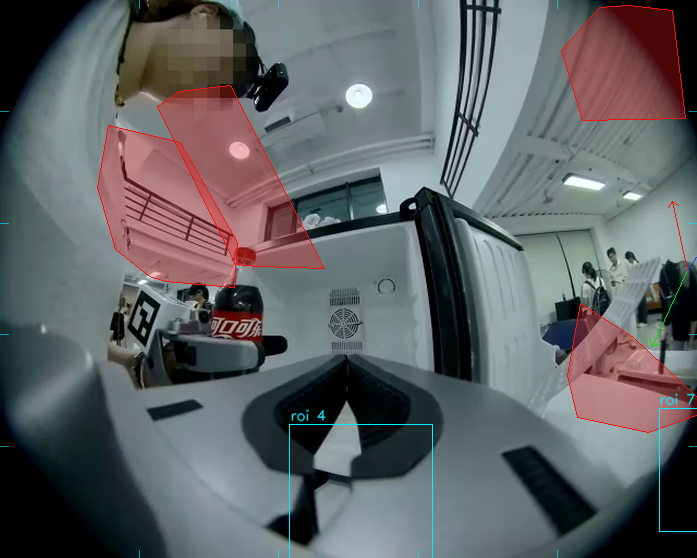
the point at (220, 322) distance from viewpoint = 0.14 meters.
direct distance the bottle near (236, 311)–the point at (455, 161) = 3.48 meters.
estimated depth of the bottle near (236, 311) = 0.15 meters.
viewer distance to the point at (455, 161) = 2.22 meters.
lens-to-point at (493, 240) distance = 0.25 meters.
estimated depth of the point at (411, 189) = 3.18 meters.
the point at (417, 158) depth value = 3.27 meters.
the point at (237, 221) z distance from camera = 4.52 meters.
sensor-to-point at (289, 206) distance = 4.49 meters.
